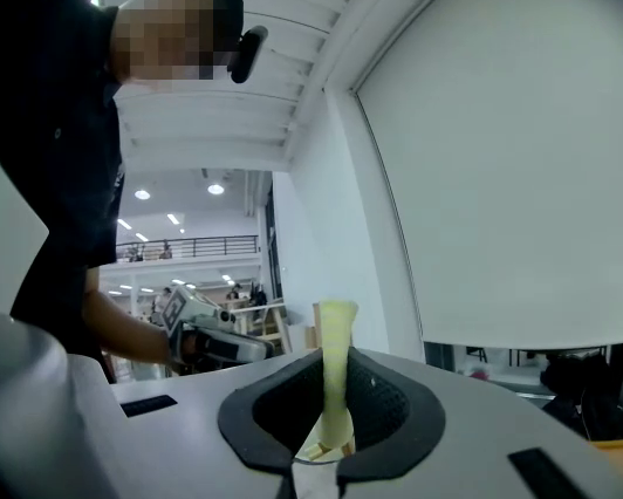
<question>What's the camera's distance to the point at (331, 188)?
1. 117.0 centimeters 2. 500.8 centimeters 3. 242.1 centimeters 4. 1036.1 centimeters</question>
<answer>1.</answer>
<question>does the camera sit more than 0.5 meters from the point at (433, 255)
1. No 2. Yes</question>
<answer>2.</answer>
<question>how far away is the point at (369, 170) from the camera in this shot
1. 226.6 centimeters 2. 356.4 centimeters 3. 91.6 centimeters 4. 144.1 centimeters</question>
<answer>3.</answer>
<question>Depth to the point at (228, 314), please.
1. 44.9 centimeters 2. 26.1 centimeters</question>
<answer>2.</answer>
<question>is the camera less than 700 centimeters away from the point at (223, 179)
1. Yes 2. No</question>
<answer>1.</answer>
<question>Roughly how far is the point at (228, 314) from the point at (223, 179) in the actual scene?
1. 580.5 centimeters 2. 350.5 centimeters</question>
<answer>1.</answer>
